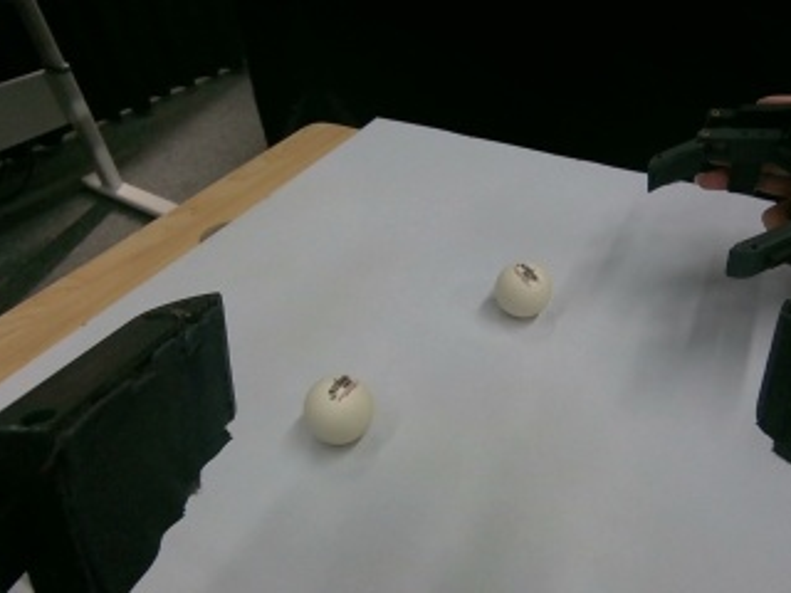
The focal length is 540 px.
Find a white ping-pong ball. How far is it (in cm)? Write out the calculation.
Pixel: (337, 403)
Edges: (305, 410), (372, 410)
Size in the image = 372 - 305 = 67 px
Real size ≈ 3.7 cm
Distance = focal length × real size / size in the image = 540 × 3.7 / 67 = 29.8 cm
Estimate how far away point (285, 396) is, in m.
0.345
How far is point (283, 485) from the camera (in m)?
0.298
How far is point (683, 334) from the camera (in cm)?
38.1
